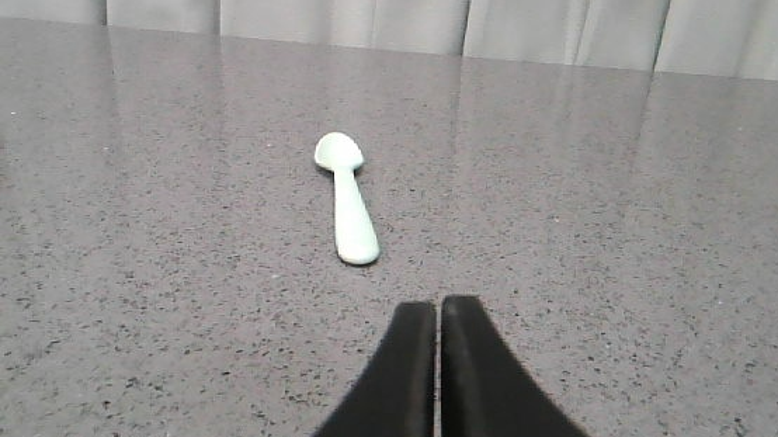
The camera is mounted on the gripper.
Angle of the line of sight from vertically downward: 62 deg
